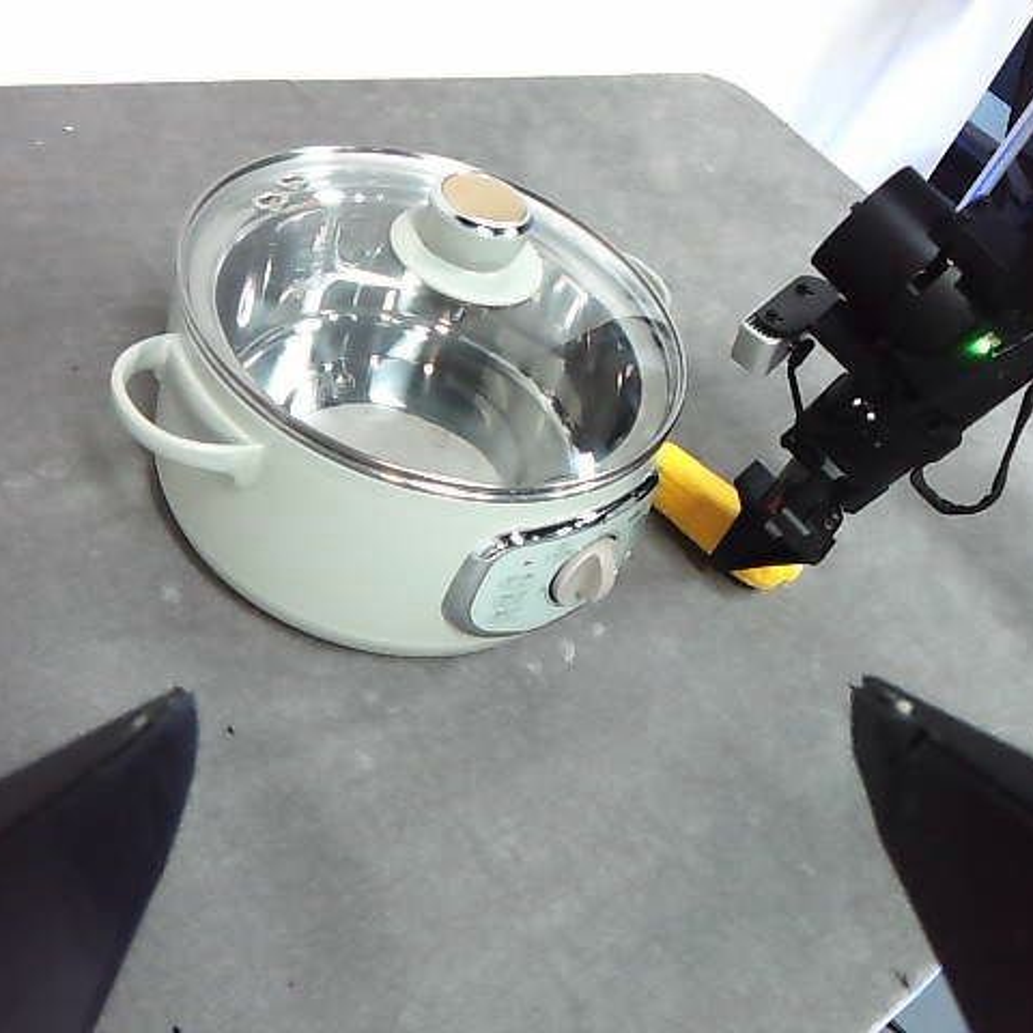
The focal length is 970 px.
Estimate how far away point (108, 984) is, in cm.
11.0
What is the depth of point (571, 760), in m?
0.48
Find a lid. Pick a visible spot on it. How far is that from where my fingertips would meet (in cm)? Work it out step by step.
Where the fingertips would meet: at (525, 715), depth ≈ 13.3 cm
Lid: at (397, 375), depth ≈ 57.4 cm
Forward = object depth - fingertip depth = 57.4 - 13.3 = 44.1 cm
Right of the fingertips ≈ -7.6 cm
Down from the fingertips ≈ -11.1 cm
Total distance = sqrt(forward^2 + right^2 + down^2) = sqrt(44.1^2 + (-7.6)^2 + (-11.1)^2) = 46.1 cm
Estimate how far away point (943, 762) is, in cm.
10.8
